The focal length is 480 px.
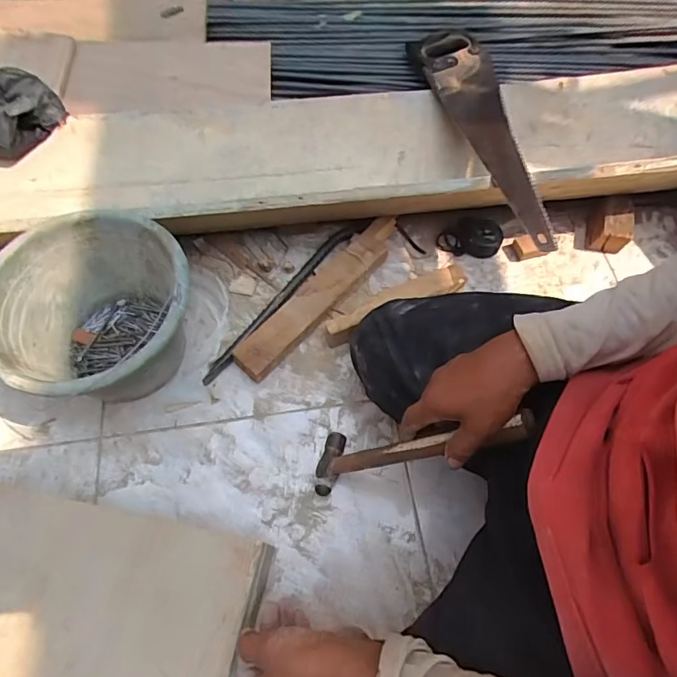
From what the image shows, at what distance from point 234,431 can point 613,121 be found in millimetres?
774

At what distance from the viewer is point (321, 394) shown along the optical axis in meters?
0.69

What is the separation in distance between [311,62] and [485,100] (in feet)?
1.03

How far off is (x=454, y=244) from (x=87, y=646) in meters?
0.72

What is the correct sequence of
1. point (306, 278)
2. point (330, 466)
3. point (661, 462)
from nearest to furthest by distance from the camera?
point (661, 462), point (330, 466), point (306, 278)

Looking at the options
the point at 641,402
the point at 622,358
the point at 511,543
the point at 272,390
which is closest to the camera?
the point at 641,402

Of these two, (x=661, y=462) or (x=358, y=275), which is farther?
(x=358, y=275)

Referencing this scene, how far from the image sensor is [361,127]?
78.7cm

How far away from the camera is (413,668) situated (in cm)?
35.4

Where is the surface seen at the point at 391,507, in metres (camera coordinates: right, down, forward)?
(0.067, 0.215, 0.616)

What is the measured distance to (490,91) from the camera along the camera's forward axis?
0.77 m

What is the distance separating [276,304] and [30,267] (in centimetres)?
32.1

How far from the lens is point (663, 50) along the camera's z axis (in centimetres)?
88.2

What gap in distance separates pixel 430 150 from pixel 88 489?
68.5 cm

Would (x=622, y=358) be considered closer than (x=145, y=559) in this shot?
Yes

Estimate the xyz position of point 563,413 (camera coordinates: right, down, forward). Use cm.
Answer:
(18.4, 6.1, 39.5)

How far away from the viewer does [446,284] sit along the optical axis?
2.336 ft

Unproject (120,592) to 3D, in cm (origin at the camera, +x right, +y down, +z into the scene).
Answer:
(-22.9, 26.6, 50.7)

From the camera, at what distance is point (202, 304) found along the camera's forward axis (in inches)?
29.59

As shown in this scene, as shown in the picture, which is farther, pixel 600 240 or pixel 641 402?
pixel 600 240

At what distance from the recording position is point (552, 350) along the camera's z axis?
1.275 ft

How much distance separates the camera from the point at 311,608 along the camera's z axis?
0.56 metres

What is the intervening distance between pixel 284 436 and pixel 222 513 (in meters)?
0.12
